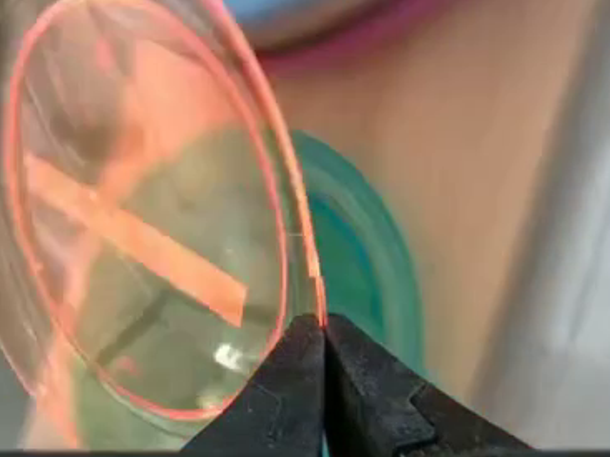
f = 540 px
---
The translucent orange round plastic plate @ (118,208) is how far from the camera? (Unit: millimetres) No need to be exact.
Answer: 152 mm
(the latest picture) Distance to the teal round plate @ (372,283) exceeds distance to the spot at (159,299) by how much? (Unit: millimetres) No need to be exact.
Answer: 28 mm
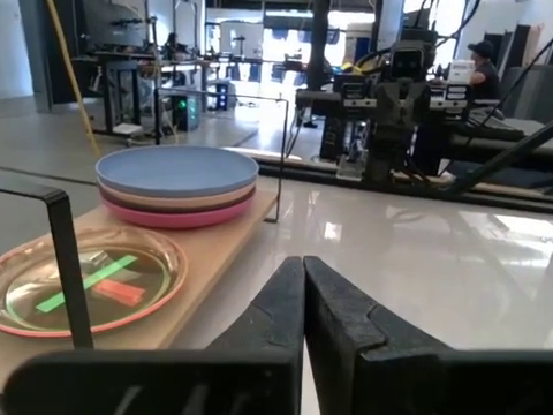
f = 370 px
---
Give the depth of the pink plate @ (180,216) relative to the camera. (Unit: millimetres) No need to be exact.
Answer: 404 mm
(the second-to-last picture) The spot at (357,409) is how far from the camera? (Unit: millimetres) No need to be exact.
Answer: 73 mm
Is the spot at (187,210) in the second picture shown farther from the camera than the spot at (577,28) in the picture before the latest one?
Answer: yes
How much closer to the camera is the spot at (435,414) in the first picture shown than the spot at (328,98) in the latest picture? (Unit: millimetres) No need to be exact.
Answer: 979 mm
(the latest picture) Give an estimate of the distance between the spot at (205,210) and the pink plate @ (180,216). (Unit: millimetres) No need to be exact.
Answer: 28 mm
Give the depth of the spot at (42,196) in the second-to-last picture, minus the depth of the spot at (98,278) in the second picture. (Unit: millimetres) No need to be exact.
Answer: -173 mm
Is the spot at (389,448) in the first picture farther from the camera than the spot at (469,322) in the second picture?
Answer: no
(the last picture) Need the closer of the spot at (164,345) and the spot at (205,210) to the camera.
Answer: the spot at (164,345)
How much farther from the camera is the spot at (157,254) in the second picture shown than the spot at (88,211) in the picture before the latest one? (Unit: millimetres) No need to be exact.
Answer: 213 mm
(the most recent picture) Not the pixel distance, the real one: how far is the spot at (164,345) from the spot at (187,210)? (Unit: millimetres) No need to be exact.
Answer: 161 mm
